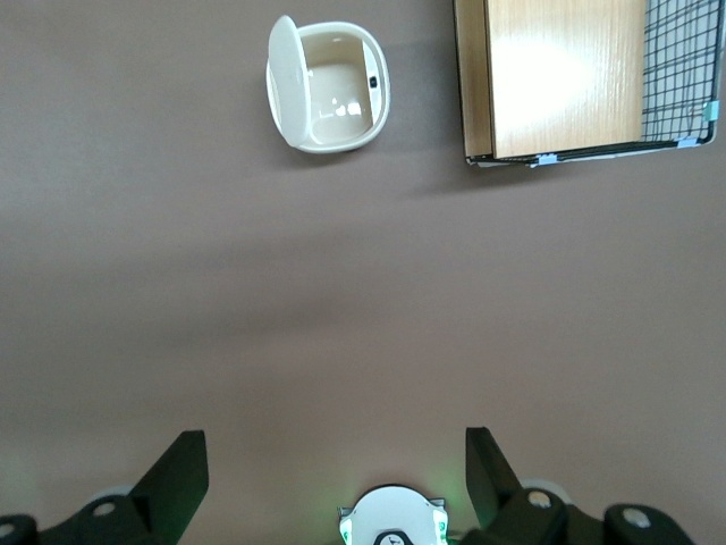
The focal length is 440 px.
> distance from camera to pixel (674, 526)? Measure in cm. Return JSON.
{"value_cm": 8.7}
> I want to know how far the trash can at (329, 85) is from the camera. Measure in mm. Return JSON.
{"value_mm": 594}
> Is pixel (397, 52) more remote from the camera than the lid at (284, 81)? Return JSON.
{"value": true}
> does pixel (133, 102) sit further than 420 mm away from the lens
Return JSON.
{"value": true}
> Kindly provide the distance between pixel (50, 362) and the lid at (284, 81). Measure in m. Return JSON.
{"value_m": 0.611}
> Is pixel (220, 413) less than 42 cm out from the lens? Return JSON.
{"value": false}
